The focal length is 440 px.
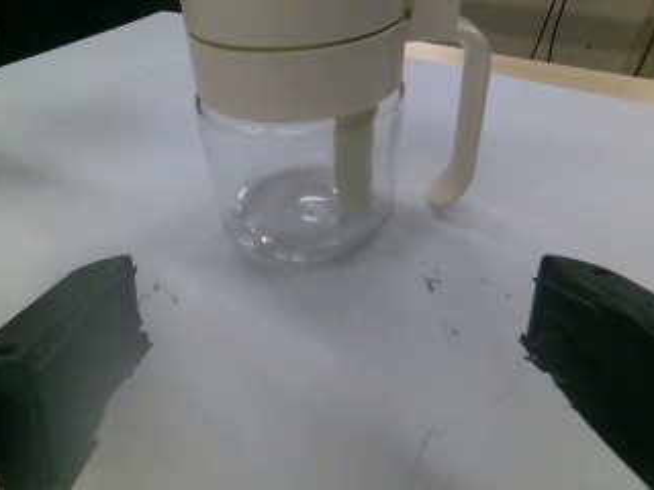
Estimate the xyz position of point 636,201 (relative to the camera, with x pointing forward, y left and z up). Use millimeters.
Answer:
(223, -147, 21)

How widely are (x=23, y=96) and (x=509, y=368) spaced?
1.310ft

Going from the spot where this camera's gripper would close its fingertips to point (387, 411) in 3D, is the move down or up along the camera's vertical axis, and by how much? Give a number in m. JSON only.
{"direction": "down", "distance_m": 0.045}

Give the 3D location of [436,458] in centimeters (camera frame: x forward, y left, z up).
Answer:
(13.2, -3.2, -6.3)

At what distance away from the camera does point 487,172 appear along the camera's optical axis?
24.4 centimetres

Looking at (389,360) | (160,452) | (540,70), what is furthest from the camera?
(540,70)

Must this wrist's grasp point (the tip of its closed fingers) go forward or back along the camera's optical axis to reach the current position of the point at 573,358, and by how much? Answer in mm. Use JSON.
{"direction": "back", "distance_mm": 28}

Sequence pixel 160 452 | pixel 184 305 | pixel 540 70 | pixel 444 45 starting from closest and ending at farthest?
pixel 160 452 → pixel 184 305 → pixel 540 70 → pixel 444 45

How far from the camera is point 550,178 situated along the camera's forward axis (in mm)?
238

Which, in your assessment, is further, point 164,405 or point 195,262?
point 195,262

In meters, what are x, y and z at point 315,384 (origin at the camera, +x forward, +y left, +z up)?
(0.150, 0.004, -0.047)

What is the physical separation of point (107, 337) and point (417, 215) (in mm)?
173

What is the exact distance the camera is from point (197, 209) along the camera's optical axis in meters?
0.225

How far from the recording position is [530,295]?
0.179 meters

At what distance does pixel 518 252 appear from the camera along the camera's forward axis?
0.198 meters

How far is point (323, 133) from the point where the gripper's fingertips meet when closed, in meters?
0.060

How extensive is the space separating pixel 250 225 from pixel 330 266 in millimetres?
38

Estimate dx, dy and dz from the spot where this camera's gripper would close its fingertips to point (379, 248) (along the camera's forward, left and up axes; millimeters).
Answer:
(88, -23, 7)

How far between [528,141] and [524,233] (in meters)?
0.087

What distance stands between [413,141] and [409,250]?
0.320 feet

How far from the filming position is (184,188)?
239 millimetres

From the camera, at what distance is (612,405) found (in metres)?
0.078

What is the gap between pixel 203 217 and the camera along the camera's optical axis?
0.220m

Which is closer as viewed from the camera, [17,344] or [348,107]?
[17,344]

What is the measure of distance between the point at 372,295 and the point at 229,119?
87 mm

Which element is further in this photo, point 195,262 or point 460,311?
point 195,262

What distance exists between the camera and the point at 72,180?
9.80 inches
